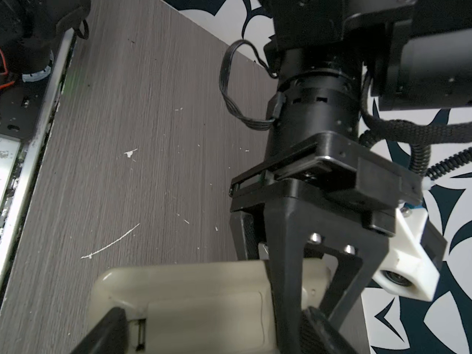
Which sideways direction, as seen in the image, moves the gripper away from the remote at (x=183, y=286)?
Right.
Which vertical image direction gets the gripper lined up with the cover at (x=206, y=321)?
Down.
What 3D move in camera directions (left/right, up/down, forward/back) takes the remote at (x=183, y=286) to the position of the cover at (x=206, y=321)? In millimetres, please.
Right: 10 mm, down: 14 mm, back: 1 mm.
